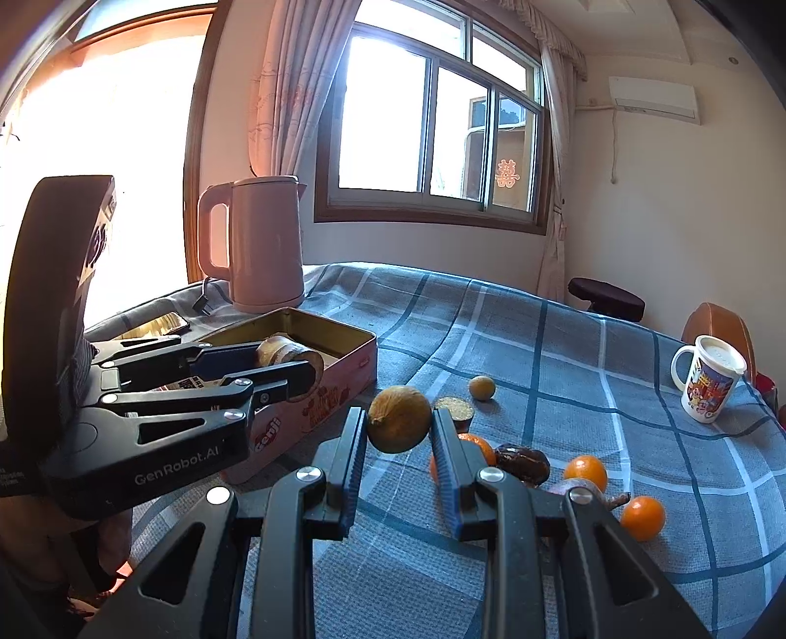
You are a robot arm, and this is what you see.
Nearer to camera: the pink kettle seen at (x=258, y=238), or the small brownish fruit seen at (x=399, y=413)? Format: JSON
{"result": "small brownish fruit"}
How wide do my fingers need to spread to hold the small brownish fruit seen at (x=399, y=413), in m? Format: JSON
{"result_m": 0.025}
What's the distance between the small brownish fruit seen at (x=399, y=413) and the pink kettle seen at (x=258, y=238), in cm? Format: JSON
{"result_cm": 43.9}
